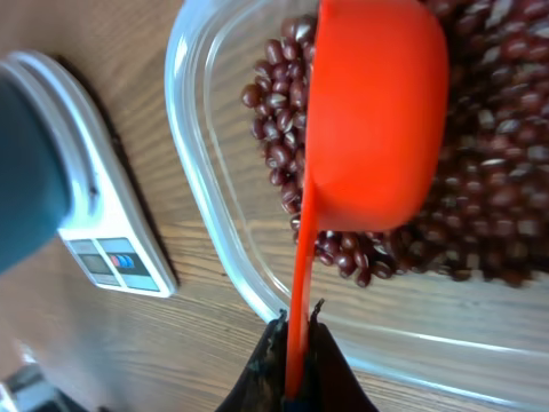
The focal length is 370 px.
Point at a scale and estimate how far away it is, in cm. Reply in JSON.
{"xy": [105, 230], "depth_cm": 31.0}
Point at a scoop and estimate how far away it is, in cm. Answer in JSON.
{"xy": [376, 109], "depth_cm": 8.9}
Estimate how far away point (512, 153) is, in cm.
10.7
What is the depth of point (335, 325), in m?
0.22
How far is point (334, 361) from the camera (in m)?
0.07
